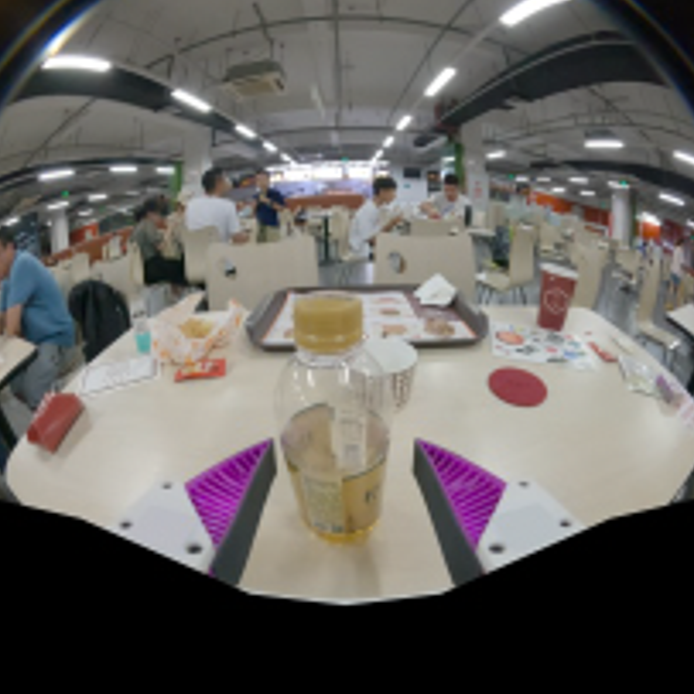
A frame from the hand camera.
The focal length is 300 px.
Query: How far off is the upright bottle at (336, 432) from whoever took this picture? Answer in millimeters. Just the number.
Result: 126
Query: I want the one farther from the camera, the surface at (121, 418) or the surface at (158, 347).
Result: surface at (158, 347)
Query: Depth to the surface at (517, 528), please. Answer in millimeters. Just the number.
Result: 65
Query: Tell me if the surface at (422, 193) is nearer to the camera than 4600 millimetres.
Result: No
